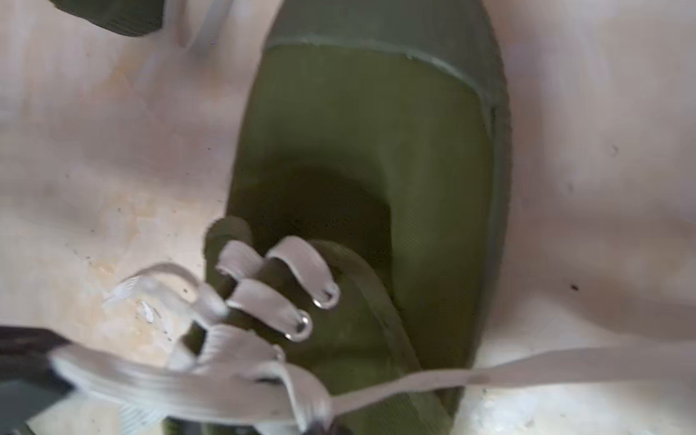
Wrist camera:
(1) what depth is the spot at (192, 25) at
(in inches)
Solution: 9.5 inches
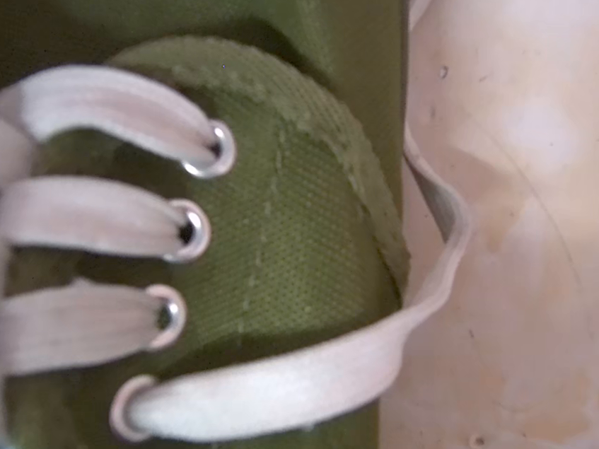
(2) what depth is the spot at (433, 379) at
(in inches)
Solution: 4.3 inches
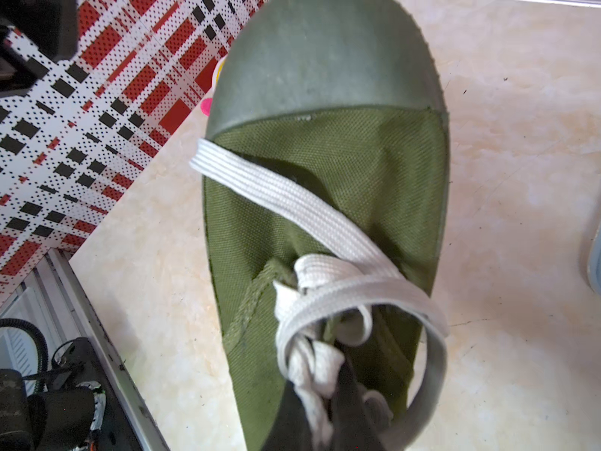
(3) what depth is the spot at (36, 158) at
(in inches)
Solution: 17.4 inches
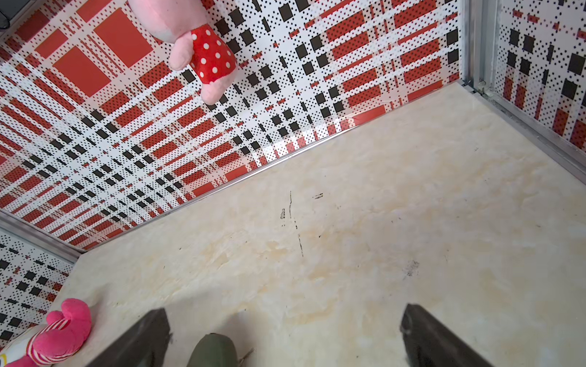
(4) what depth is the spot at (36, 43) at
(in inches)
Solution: 16.6 inches
